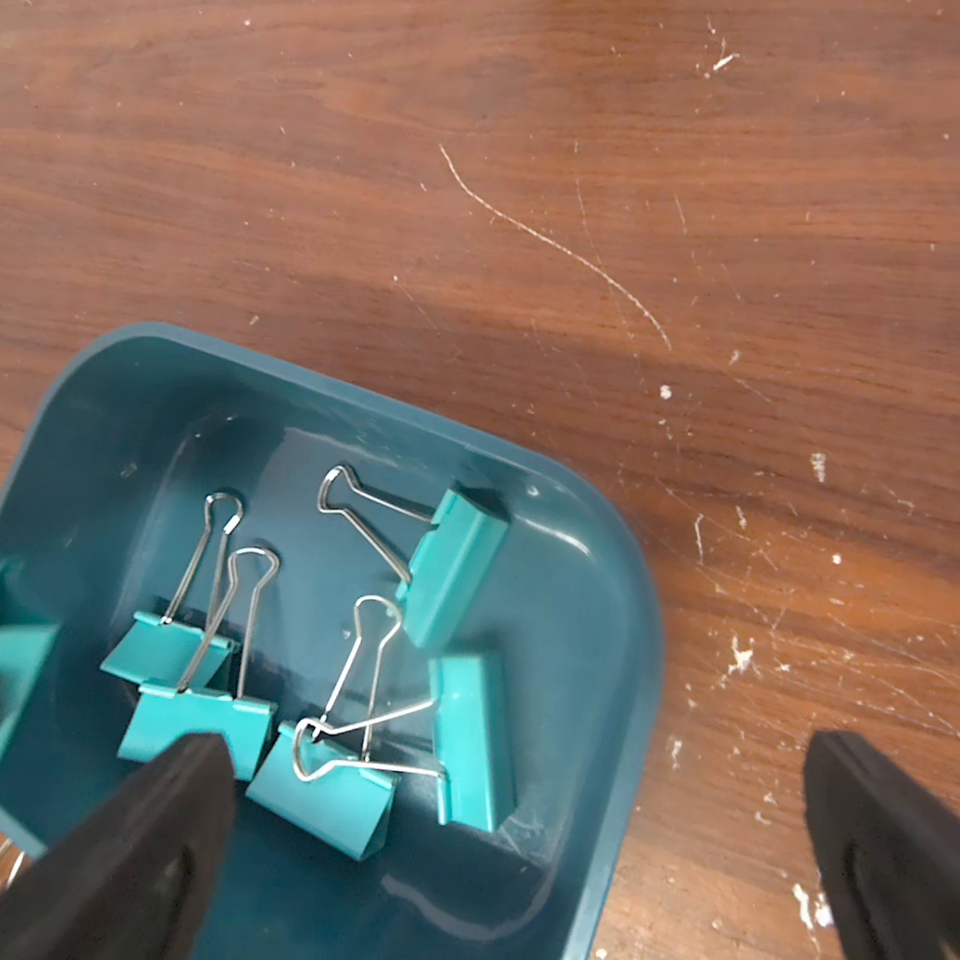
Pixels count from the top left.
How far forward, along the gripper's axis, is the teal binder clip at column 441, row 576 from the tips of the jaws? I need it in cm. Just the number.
12.1
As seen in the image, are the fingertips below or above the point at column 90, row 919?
above
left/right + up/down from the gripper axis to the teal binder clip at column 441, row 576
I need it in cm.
left 1.9; down 6.7
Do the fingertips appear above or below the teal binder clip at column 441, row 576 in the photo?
below
